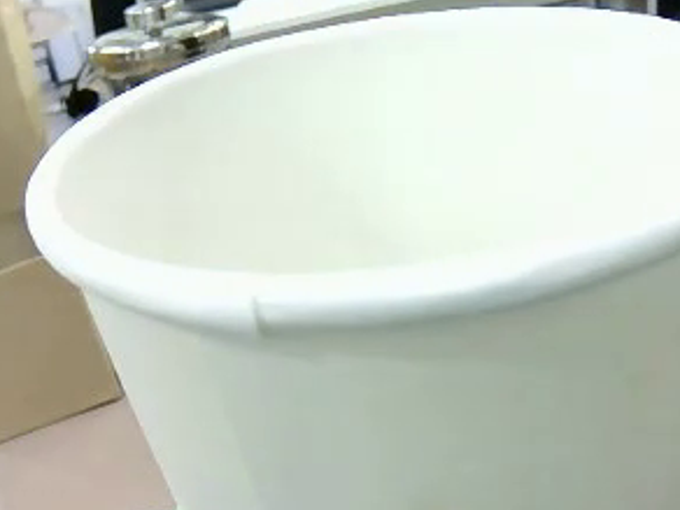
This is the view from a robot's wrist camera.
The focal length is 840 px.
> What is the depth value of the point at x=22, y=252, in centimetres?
51.8 cm
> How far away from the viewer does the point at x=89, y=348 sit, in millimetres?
437 mm
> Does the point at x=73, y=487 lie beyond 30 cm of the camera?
yes
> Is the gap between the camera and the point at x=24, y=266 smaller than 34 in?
yes
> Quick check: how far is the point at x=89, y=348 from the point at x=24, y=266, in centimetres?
5.9 cm
